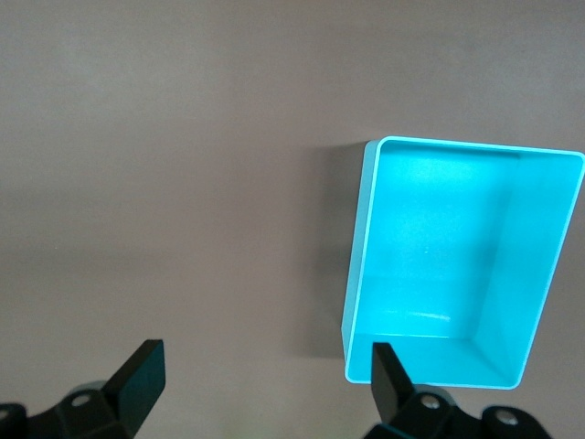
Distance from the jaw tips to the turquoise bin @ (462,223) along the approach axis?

Approx. 14.0 inches

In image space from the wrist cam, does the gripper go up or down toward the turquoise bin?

Up

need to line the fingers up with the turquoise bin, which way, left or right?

Right

